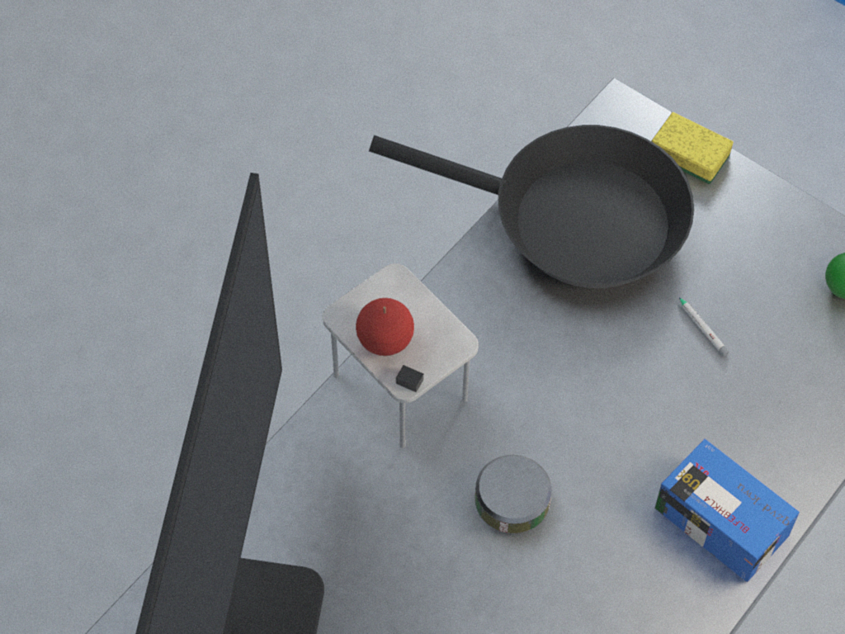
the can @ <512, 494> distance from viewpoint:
1.97 meters.
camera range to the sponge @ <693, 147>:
2.23 meters.
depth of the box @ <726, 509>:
1.93 meters.
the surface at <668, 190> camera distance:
2.21 meters.
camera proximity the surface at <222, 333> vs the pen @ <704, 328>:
The surface at <222, 333>.
